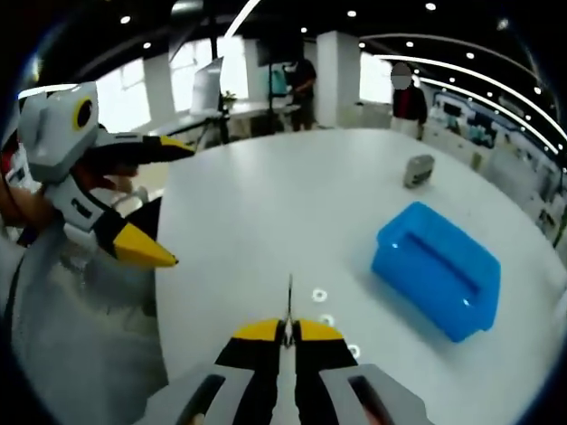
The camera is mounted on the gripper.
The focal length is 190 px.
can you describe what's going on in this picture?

a gripper with yellow tips is reaching over a white table that has a blue bin, a small grey object and a few little white rings on it. another gripper with yellow tips is off to the left. behind the table there's a bright room with windows, ceiling lights and a couple of people standing around.

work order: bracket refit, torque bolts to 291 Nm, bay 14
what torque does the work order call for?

291 Nm

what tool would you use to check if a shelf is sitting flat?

a spirit level

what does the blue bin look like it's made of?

plastic, by the look of it

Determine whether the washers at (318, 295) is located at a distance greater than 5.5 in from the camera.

Yes.

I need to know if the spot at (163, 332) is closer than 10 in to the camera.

Yes.

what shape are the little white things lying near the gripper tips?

small round rings

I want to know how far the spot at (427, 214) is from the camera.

8.4 in.

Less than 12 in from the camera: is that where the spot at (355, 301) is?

Yes.

